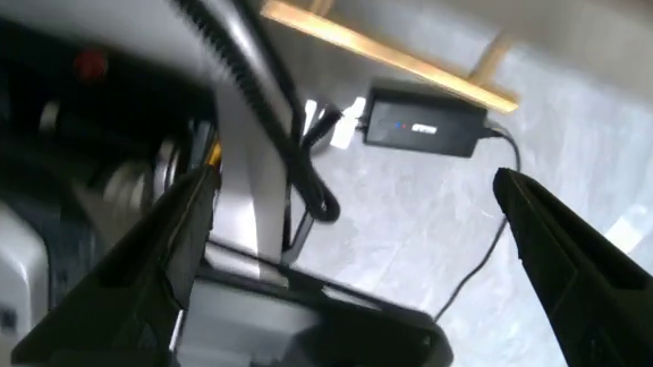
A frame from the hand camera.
distance between the black power brick seen at (x=424, y=126) and the surface at (x=338, y=95): 16 cm
depth gap the surface at (x=617, y=203) vs the black power brick seen at (x=424, y=126): 12 cm
the surface at (x=529, y=310) depth (from camera): 93 cm
depth reading for the surface at (x=333, y=151): 73 cm
depth of the surface at (x=590, y=184): 76 cm
camera-to-surface at (x=544, y=159) distance: 73 cm
straight-line distance the surface at (x=534, y=111) to the surface at (x=590, y=184): 22 cm
the surface at (x=534, y=111) distance from viewpoint: 68 cm
